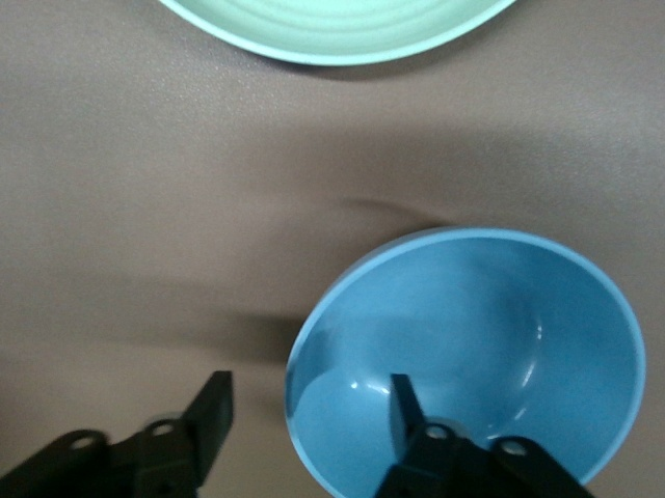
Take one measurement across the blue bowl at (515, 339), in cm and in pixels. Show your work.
True size ~ 13.0 cm
Edge pixels: (287, 371), (644, 347)
Apparent size = sqrt((644 - 287)**2 + (371 - 347)**2) = 358 px
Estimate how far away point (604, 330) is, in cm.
15.4
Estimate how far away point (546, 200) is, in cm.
18.2
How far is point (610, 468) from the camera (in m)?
0.23
